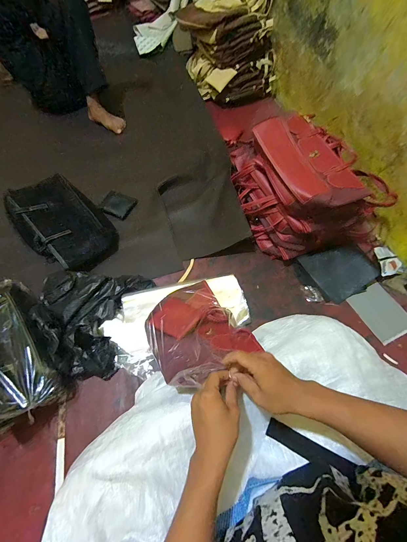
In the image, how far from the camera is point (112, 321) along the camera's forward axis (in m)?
0.75

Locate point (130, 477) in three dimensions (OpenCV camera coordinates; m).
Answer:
(-0.117, 0.332, 0.403)

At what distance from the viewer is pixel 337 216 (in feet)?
2.45

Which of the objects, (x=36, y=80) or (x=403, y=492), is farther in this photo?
(x=36, y=80)

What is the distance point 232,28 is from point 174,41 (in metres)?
0.70

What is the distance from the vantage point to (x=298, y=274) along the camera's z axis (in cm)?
82.2

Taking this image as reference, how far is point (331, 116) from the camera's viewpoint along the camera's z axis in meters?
1.00

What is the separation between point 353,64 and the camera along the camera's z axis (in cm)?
85.1

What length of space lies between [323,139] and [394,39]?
0.887 feet

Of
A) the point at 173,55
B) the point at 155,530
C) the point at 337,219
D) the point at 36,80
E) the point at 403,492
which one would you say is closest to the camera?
the point at 403,492

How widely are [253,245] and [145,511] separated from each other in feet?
2.36

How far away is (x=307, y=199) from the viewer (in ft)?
2.20

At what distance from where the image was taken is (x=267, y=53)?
1.34m

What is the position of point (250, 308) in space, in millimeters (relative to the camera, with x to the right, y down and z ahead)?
(147, 119, 786)

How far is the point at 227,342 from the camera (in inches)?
20.20

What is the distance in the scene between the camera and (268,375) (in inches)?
14.76

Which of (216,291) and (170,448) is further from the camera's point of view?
(216,291)

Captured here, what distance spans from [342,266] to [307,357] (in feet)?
1.40

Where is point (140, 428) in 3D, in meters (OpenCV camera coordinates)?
(-0.113, 0.284, 0.452)

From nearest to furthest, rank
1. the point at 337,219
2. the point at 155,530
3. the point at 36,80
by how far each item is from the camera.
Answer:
the point at 155,530 → the point at 337,219 → the point at 36,80

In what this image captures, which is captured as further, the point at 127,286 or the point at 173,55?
the point at 173,55

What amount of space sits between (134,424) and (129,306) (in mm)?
362

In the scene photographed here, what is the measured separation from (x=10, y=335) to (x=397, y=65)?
4.138ft
